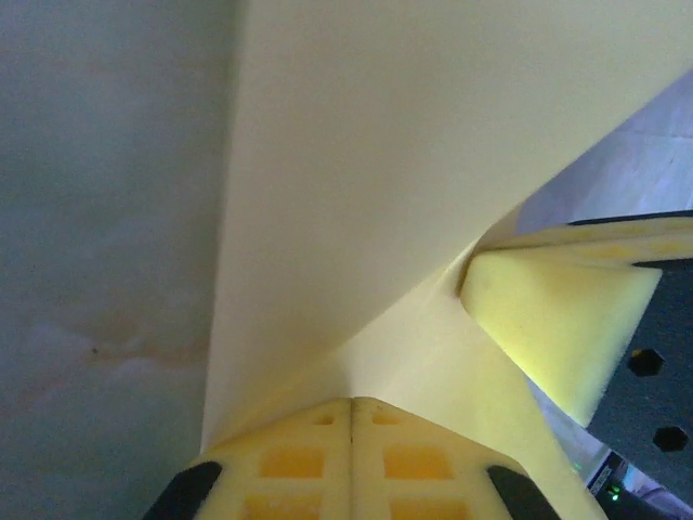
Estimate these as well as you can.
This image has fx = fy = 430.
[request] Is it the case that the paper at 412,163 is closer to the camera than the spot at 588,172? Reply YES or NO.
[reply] YES.
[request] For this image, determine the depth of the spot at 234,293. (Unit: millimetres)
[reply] 65 mm.
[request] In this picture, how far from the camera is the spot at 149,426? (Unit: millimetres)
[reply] 62 mm.
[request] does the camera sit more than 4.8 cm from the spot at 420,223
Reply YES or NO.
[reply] YES.
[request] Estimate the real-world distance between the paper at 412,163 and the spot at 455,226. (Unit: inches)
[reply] 1.0 in.
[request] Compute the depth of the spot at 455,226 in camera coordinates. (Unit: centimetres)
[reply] 9.8 cm.
